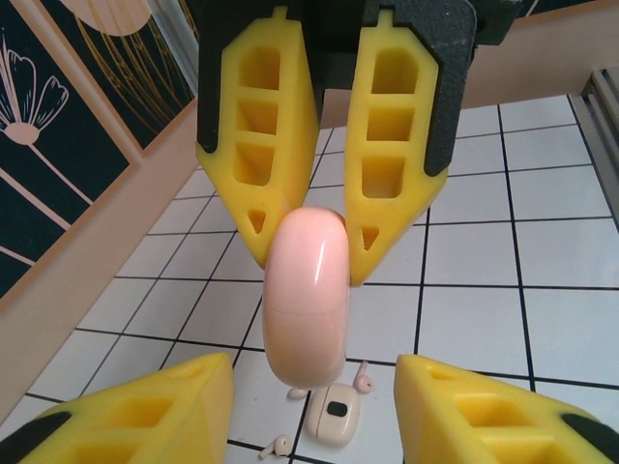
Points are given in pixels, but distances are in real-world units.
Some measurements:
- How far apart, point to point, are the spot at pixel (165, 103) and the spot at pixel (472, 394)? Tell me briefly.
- 81 cm
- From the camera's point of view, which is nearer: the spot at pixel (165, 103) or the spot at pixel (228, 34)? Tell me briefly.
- The spot at pixel (228, 34), it seems.
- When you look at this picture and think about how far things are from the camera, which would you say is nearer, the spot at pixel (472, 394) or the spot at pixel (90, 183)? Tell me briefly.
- That would be the spot at pixel (472, 394).
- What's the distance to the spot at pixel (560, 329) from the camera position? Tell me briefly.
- Its depth is about 35 cm.
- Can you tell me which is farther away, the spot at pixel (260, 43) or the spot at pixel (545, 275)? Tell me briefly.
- The spot at pixel (545, 275) is more distant.
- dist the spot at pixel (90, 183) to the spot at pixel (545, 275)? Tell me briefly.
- ~64 cm
